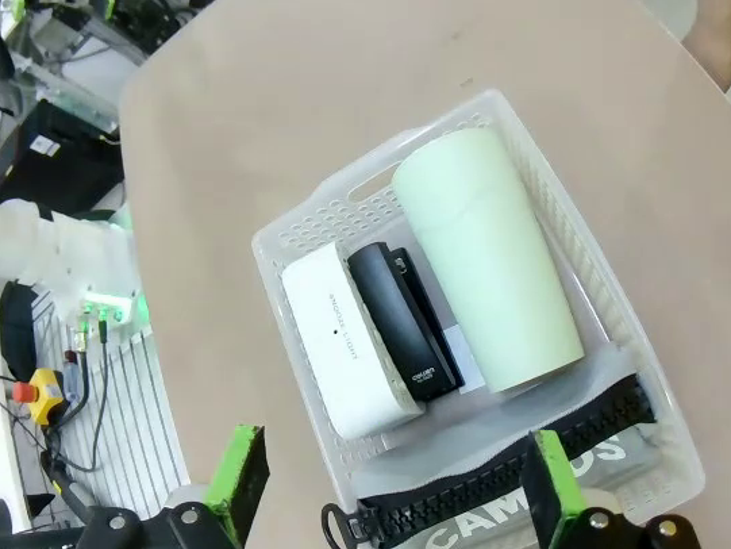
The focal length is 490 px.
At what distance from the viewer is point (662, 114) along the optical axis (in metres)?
0.311

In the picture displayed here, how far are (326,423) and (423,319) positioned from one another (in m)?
0.093

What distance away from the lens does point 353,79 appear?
1.328 ft

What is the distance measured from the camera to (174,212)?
1.476 ft

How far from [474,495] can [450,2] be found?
0.388 meters

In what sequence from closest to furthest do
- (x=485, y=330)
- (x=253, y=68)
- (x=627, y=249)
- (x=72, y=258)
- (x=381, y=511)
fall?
(x=381, y=511), (x=485, y=330), (x=627, y=249), (x=253, y=68), (x=72, y=258)

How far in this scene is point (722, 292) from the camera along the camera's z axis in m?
0.279

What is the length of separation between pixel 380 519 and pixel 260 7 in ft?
1.593

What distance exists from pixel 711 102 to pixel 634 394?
24.4 cm

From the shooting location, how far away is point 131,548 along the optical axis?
84 mm

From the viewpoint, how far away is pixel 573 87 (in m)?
0.338

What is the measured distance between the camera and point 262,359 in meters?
0.391

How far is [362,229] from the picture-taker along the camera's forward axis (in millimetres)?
373

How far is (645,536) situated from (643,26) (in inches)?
15.56

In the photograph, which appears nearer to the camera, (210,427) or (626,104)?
(626,104)

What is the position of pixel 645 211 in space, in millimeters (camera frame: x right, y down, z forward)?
(199, -46, 308)

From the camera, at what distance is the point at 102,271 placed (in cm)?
65.2

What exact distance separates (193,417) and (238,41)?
0.375 m

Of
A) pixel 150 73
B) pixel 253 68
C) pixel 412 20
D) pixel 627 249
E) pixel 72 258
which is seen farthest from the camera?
pixel 72 258

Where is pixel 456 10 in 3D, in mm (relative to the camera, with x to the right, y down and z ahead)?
(79, -232, 382)

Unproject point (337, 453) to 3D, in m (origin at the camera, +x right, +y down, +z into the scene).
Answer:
(-0.017, 0.107, 0.280)

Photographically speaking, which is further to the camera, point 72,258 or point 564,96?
point 72,258

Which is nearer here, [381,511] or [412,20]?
[381,511]
